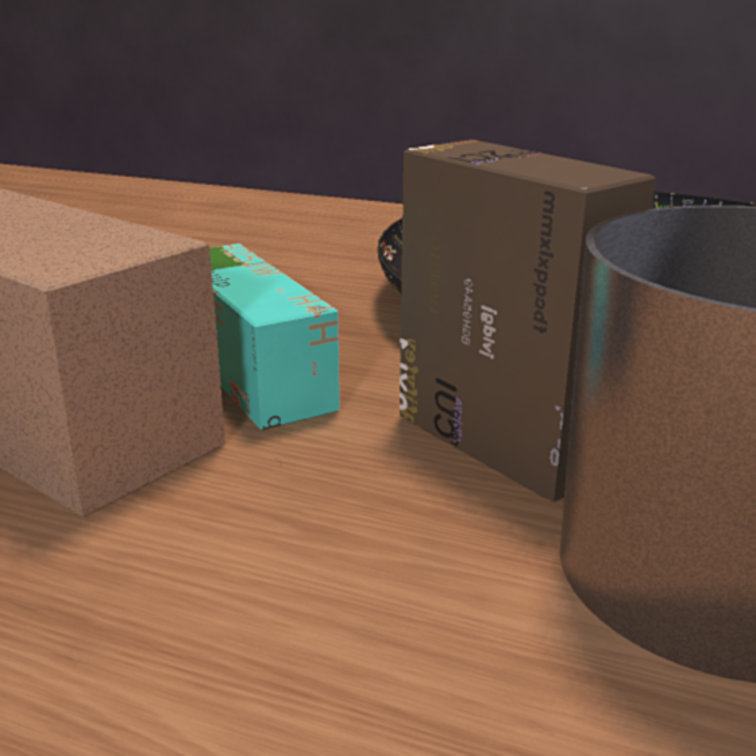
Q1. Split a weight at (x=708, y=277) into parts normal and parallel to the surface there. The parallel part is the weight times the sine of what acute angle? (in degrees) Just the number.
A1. 89

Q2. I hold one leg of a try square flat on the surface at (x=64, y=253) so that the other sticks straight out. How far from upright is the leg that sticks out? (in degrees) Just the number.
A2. 0

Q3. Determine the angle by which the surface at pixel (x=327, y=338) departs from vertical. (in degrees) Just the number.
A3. 0

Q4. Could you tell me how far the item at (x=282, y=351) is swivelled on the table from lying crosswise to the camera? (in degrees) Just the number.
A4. 61

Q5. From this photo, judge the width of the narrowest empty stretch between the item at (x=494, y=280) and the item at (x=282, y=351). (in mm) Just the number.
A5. 21

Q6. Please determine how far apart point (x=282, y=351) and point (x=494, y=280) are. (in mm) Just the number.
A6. 74

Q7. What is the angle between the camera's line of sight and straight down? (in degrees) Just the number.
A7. 65

